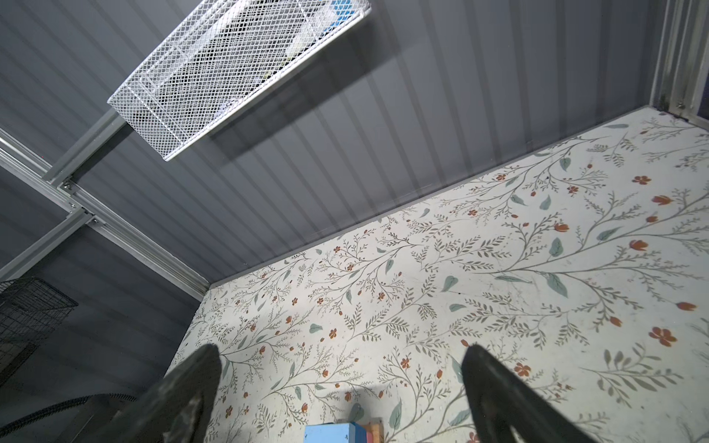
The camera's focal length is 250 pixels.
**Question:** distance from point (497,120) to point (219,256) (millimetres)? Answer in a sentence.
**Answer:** The actual distance between point (497,120) and point (219,256) is close to 806 millimeters.

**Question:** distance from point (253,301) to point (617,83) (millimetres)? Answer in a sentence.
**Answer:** The actual distance between point (253,301) and point (617,83) is close to 839 millimeters.

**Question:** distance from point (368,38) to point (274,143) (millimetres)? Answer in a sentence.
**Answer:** The actual distance between point (368,38) and point (274,143) is close to 259 millimeters.

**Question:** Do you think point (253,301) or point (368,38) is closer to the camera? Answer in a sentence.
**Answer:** Comparing how far point (253,301) and point (368,38) are from the camera, the nearer is point (368,38).

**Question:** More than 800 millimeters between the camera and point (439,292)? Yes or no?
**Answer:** no

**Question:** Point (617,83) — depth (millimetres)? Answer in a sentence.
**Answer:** In camera coordinates, point (617,83) has a depth of 423 millimeters.

